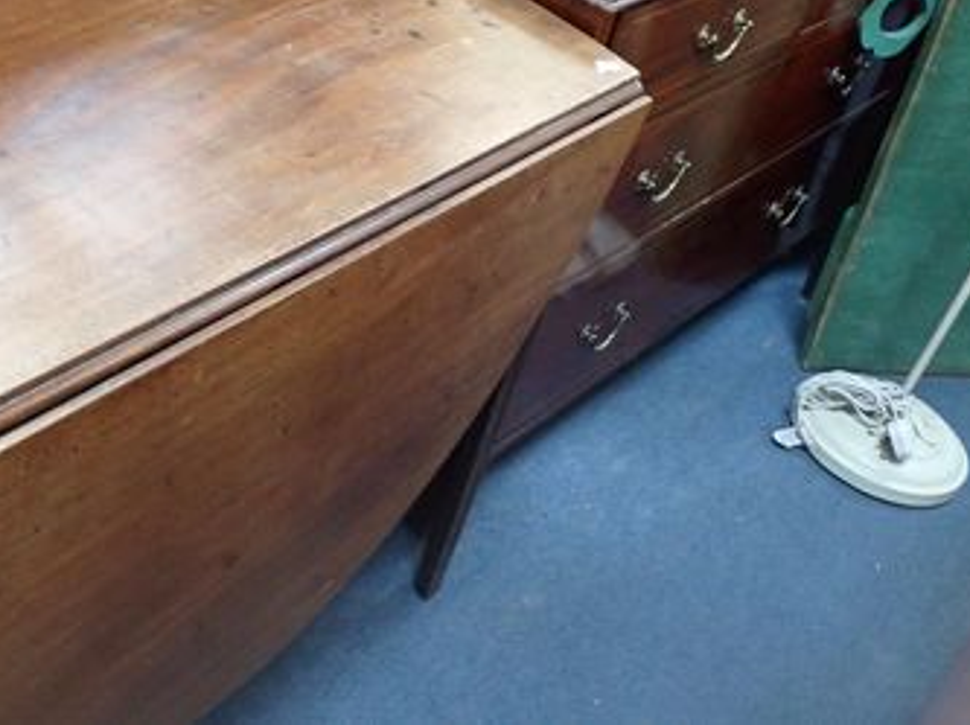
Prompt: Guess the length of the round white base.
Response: 0.25 m

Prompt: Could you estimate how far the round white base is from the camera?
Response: 3.02 m

